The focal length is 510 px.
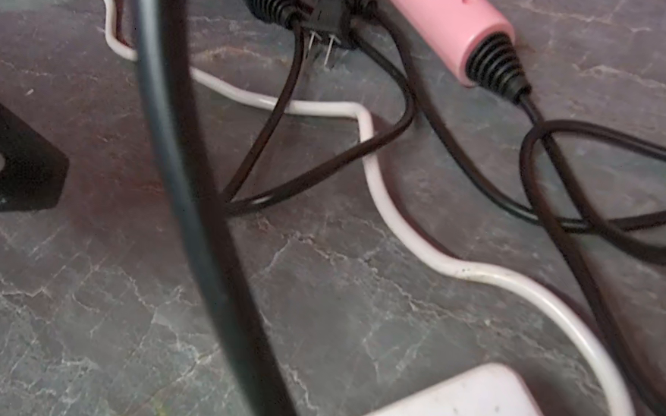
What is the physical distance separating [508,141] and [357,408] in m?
0.134

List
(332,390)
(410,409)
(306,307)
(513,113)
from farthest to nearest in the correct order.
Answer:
(513,113) → (306,307) → (332,390) → (410,409)

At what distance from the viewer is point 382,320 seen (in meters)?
0.186

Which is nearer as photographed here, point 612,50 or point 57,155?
point 57,155

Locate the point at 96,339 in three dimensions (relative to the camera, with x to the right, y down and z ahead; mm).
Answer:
(-94, 50, 202)

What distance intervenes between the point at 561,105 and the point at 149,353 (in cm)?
20.9

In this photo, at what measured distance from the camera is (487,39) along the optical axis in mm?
240

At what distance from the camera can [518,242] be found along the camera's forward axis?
0.198m

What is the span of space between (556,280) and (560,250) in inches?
0.47

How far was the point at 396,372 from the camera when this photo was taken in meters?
0.172

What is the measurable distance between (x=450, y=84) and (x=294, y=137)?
84mm

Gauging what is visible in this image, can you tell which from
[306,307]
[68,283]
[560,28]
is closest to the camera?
[306,307]

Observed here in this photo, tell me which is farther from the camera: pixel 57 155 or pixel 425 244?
pixel 425 244

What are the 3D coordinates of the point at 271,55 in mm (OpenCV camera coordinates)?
(-35, -81, 310)

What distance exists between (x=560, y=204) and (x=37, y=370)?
0.713 feet

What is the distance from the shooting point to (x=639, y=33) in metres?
0.268

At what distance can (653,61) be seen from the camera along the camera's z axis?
0.829 ft

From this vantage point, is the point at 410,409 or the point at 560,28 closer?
the point at 410,409

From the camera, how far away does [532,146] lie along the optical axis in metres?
0.219

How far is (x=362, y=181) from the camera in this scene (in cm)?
23.3

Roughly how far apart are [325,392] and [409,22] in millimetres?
191

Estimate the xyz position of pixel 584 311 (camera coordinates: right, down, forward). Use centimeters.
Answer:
(8.9, 3.5, 17.5)

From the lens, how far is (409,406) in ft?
0.433
